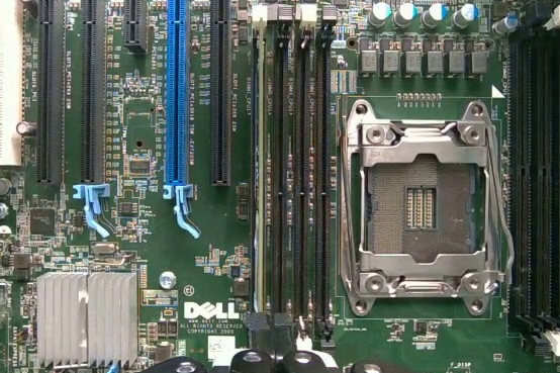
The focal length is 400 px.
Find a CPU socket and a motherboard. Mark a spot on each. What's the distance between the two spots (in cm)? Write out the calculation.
CPU socket: at (420, 194), depth: about 19.2 cm
Motherboard: at (206, 136), depth: about 19.6 cm
Difference across the image: about 10.7 cm
Depth difference = 19.6 - 19.2 = 0.4 cm
Distance = sqrt(difference across the image^2 + depth difference^2) = sqrt(10.7^2 + 0.4^2) = 10.7 cm
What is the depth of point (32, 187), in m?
0.20
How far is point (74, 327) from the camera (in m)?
0.19
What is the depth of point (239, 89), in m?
0.20
